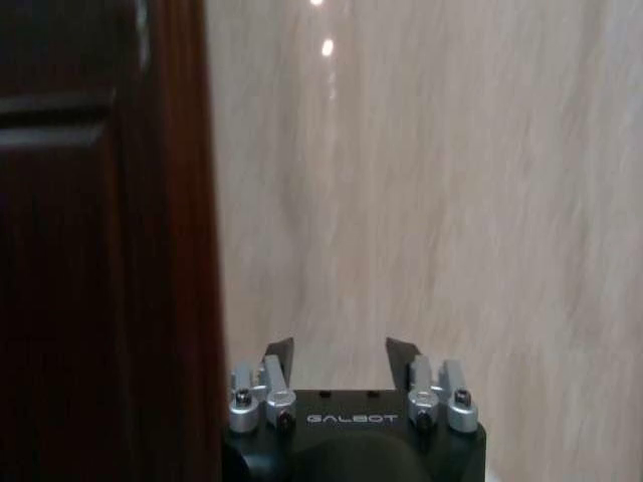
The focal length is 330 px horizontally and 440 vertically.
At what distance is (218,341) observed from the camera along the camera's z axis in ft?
1.276

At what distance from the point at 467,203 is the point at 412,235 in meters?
0.065

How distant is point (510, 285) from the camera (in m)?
0.361

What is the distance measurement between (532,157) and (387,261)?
0.175 metres

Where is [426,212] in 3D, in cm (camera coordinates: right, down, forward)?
(11.2, -2.8, 36.0)

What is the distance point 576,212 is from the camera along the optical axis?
349mm

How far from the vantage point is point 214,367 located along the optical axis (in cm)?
39.2

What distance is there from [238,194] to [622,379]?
18.00 inches

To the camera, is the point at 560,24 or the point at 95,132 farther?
the point at 95,132

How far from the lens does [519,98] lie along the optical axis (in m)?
0.342

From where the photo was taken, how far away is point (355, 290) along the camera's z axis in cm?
37.3

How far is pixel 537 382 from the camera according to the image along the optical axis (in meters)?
0.369

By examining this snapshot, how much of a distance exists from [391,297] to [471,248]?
97 mm

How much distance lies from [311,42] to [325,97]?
46mm

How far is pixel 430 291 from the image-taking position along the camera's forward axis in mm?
368

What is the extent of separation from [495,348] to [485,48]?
24.5 centimetres

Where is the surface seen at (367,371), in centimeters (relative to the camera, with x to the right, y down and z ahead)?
(5.0, 10.9, 38.1)

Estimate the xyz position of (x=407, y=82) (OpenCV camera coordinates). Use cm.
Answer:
(8.8, -13.1, 34.9)

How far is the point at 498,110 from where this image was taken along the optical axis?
13.55 inches
